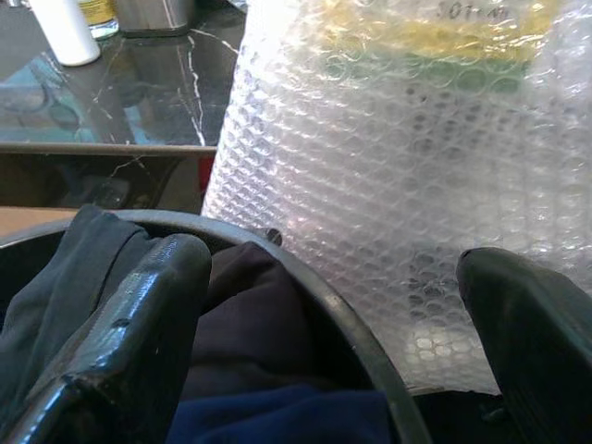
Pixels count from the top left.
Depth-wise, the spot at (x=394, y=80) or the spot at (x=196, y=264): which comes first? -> The spot at (x=196, y=264)
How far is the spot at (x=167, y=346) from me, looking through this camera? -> Around 7.0 cm
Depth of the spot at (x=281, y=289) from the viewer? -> Around 16.5 cm
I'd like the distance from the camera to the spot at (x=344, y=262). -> Around 18.7 cm
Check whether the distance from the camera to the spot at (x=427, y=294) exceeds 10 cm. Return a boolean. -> True
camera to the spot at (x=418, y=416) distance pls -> Around 13.2 cm
